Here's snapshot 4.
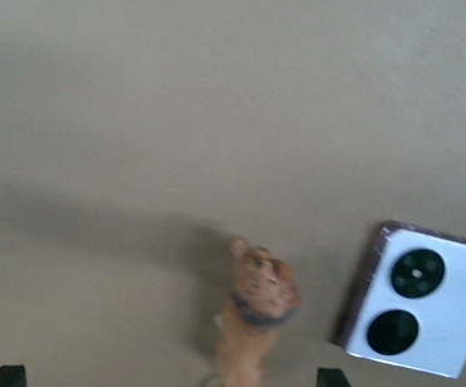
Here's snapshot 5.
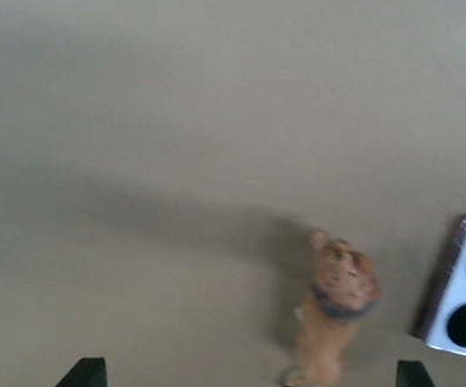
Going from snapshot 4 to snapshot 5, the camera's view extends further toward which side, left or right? left
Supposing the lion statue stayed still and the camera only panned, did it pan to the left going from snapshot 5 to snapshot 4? no
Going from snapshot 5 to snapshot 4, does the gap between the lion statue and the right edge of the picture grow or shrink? grow
